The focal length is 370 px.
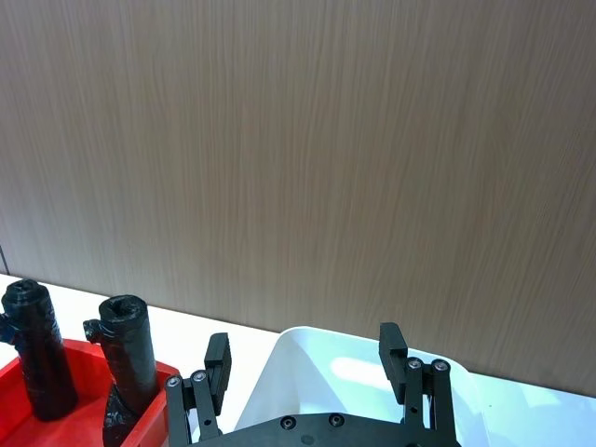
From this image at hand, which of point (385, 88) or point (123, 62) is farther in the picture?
point (123, 62)

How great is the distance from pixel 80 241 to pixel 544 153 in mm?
640

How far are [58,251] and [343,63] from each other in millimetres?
535

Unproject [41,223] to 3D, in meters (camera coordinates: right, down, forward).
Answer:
(-0.407, 0.000, 0.580)

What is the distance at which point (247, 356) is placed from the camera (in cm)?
51.3

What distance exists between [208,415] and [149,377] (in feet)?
0.881

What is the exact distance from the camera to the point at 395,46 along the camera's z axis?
0.368m

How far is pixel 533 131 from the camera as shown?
37.1 centimetres

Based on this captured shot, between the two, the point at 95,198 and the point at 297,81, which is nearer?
the point at 297,81

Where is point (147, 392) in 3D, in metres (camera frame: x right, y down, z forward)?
(-0.145, 0.165, 0.356)

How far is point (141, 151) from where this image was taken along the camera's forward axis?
48.5cm

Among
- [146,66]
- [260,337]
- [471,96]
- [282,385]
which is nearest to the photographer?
[471,96]

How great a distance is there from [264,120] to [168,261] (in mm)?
266

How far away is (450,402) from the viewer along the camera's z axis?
12.5 centimetres

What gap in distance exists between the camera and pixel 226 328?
56.3 cm

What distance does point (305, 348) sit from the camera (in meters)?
0.401

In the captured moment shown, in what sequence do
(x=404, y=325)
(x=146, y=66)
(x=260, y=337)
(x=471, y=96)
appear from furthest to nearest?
(x=260, y=337)
(x=404, y=325)
(x=146, y=66)
(x=471, y=96)

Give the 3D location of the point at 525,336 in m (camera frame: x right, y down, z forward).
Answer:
(0.296, 0.145, 0.469)

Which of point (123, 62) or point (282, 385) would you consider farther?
point (123, 62)

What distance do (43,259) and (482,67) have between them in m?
0.695

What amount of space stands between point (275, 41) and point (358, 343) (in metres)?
0.333

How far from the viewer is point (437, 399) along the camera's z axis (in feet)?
0.414

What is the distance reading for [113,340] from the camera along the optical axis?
1.051ft
